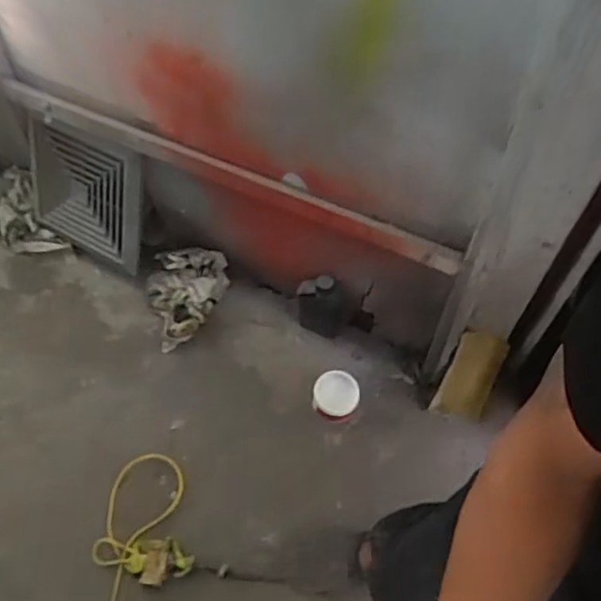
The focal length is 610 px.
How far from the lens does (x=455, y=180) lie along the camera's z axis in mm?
1041

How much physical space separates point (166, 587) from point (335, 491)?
402 millimetres

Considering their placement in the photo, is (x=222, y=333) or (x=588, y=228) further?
(x=222, y=333)

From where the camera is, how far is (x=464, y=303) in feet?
4.033

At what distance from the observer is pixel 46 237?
5.247 ft

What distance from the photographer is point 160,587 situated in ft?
3.992

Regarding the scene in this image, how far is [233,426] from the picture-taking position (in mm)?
1446

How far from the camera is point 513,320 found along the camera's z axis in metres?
1.285

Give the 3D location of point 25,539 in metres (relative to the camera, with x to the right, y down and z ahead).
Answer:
(-0.594, 0.517, 1.314)

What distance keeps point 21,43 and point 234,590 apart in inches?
49.13

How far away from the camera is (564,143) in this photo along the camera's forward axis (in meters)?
0.903

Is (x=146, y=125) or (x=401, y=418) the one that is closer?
(x=146, y=125)

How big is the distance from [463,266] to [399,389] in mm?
420

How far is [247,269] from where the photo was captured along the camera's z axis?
5.087 feet

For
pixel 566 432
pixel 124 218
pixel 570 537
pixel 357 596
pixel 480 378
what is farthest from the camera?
pixel 124 218

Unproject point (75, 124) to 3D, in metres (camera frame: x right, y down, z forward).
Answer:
(-0.483, -0.377, 1.300)

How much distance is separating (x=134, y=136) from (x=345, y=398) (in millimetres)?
744

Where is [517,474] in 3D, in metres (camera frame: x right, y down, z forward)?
(0.154, 0.123, 0.431)

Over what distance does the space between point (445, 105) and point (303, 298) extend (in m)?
0.578

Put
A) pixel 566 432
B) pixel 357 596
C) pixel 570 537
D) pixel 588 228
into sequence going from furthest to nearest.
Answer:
pixel 357 596
pixel 588 228
pixel 570 537
pixel 566 432

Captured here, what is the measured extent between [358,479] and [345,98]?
0.850 meters

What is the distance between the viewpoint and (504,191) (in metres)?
0.991

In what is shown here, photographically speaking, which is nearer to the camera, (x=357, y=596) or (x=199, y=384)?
(x=357, y=596)
